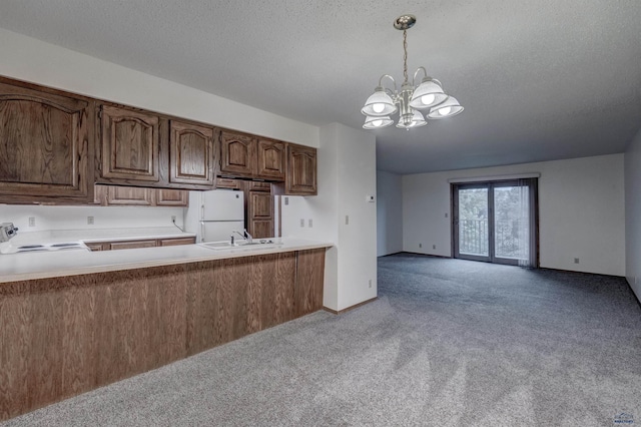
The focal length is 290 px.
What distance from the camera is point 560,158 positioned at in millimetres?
5809

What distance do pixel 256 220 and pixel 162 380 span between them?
3802 mm

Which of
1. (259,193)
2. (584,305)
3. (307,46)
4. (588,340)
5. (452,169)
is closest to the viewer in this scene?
(307,46)

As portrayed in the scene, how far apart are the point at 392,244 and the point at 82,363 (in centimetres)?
694

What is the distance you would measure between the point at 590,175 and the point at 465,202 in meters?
2.34

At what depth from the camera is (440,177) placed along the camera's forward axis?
756 cm

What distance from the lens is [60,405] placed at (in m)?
1.92

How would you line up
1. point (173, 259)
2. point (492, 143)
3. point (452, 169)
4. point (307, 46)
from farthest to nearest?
1. point (452, 169)
2. point (492, 143)
3. point (173, 259)
4. point (307, 46)

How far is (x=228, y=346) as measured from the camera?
2730mm

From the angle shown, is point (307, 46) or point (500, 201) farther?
point (500, 201)

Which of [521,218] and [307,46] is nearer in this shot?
[307,46]

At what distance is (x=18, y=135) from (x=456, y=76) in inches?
123

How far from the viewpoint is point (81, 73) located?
6.81 feet

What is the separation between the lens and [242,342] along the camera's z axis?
9.23 ft

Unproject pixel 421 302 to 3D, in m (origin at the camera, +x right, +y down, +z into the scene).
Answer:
(1.39, 1.23, 4.00)

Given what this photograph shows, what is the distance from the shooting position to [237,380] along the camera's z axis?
2180 mm

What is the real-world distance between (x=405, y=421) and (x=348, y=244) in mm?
2141

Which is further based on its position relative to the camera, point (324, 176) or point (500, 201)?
point (500, 201)

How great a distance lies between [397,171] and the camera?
7.75 meters

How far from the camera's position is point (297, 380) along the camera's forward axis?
2170 mm

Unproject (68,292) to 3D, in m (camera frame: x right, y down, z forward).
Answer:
(-1.75, 0.55, 2.01)

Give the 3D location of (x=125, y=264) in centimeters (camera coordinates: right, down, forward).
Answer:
(-142, 37, 211)

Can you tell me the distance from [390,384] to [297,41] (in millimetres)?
2451
